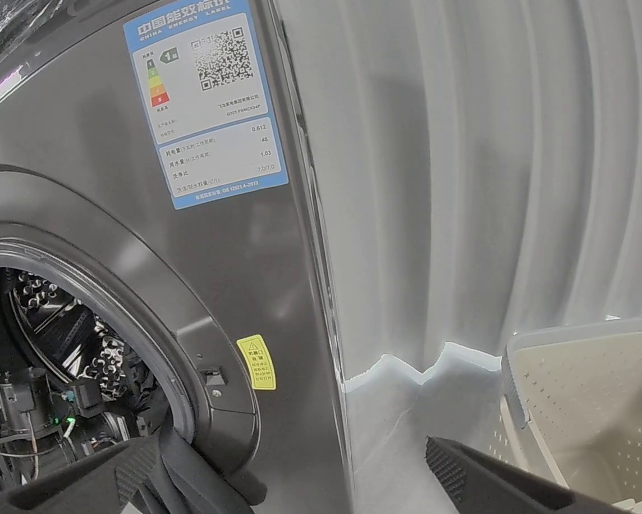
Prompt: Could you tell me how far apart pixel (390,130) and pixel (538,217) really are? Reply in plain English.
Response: That's roughly 15.3 inches.

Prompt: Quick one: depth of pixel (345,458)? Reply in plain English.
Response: The camera is 10.4 inches from pixel (345,458).

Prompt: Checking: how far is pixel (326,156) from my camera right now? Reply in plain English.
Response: Close to 21.6 inches.

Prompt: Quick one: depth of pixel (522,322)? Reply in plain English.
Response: Its depth is about 27.6 inches.

